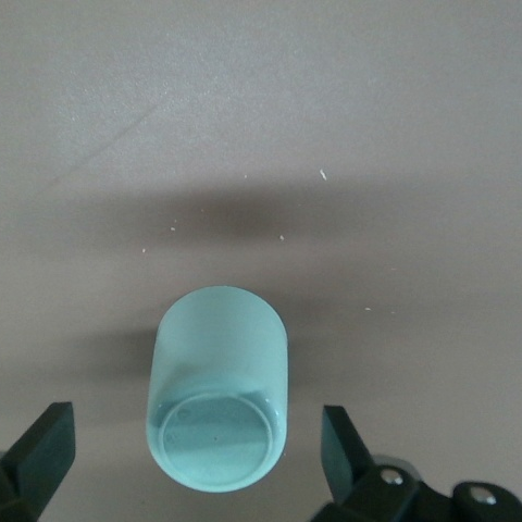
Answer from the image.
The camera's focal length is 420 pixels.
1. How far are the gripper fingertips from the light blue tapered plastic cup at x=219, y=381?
1.6 cm
